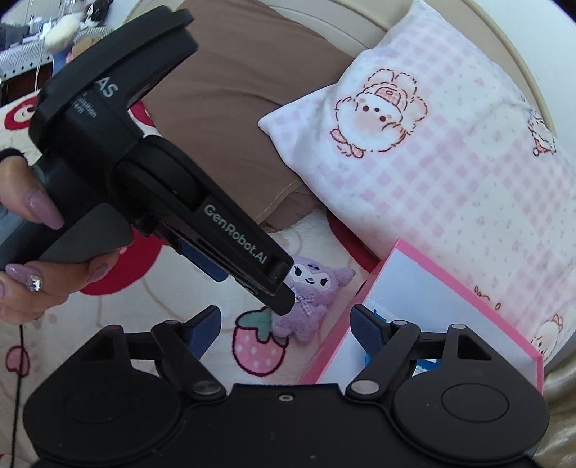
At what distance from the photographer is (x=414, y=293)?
0.986ft

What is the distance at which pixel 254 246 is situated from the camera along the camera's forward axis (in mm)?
116

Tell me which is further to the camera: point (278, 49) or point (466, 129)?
point (278, 49)

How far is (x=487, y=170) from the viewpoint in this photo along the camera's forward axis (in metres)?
0.281

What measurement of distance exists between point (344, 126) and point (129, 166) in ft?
0.930

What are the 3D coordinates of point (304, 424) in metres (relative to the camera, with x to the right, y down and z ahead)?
(0.004, 0.036, 0.047)

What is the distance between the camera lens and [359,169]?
30.7 centimetres

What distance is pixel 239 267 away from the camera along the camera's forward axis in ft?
0.379

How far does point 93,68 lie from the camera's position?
60mm

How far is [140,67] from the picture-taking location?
77mm

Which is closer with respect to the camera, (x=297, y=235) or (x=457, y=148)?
(x=457, y=148)

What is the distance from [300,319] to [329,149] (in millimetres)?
203

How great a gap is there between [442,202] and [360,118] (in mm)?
153

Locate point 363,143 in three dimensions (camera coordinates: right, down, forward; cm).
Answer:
(9.4, -12.9, 29.9)

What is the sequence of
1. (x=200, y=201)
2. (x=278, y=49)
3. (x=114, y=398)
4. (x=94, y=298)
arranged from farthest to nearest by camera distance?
(x=278, y=49), (x=94, y=298), (x=200, y=201), (x=114, y=398)

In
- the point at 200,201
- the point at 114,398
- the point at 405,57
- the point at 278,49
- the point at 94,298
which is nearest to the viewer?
the point at 114,398

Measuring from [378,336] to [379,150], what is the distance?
264 millimetres

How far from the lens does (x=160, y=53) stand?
80 mm

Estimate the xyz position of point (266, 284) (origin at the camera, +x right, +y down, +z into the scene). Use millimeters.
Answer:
(-9, 17, 126)

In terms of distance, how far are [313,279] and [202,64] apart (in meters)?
0.443

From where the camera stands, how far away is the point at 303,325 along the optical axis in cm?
27.3

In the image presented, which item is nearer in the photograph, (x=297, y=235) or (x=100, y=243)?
(x=100, y=243)

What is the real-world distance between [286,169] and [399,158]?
0.153m
